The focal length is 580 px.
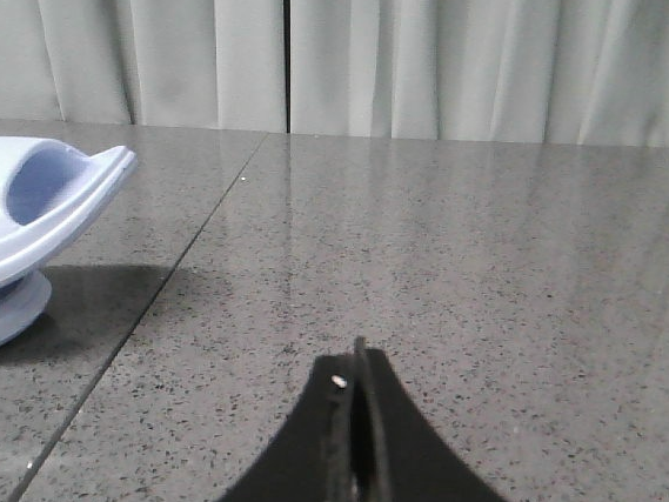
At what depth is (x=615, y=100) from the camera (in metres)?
0.698

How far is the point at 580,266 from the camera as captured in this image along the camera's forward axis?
396mm

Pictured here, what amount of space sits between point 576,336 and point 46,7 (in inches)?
27.11

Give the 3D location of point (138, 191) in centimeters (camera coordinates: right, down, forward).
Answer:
(-17.4, -5.3, 51.5)

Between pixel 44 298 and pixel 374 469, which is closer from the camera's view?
pixel 374 469

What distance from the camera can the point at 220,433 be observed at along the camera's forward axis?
0.785 feet

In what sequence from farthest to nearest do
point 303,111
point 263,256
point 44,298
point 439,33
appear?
point 303,111 > point 439,33 > point 263,256 > point 44,298

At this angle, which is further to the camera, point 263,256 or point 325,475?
point 263,256

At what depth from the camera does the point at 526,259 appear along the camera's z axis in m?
0.405

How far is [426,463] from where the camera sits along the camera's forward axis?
7.5 centimetres

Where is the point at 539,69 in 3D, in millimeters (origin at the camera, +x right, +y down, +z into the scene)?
(241, -214, 680)

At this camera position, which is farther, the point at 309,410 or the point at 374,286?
the point at 374,286

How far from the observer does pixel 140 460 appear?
0.738ft

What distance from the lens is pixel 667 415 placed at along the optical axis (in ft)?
0.840

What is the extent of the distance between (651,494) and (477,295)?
0.153 m

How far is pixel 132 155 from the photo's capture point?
30.2 centimetres

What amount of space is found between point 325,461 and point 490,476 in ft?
0.548

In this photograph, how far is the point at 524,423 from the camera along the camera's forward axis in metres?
0.249

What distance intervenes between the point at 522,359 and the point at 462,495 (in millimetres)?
239

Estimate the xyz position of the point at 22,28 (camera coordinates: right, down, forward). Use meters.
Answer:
(-0.379, -0.270, 0.709)

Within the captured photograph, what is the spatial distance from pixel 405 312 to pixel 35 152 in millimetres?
212

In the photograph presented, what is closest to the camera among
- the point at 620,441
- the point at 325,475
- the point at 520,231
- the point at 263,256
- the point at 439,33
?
the point at 325,475

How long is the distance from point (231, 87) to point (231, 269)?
0.421m
